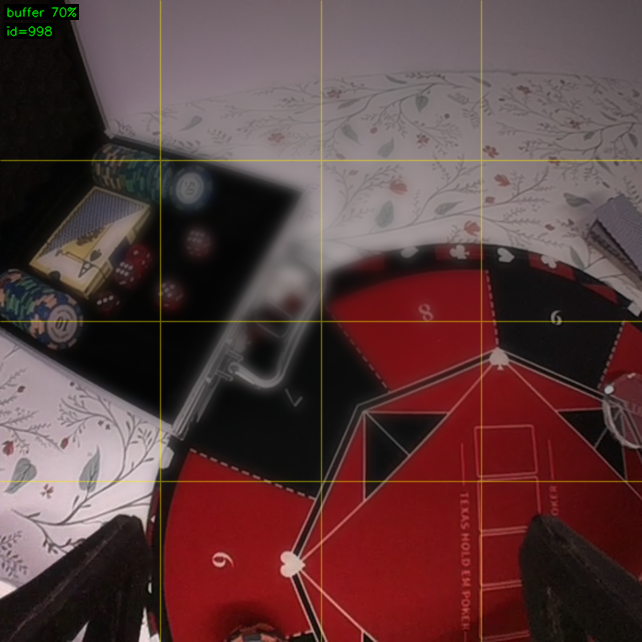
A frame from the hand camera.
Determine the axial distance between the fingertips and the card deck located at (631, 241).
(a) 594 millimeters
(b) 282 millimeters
b
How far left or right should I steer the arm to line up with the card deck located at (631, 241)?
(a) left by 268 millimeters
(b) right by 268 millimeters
b
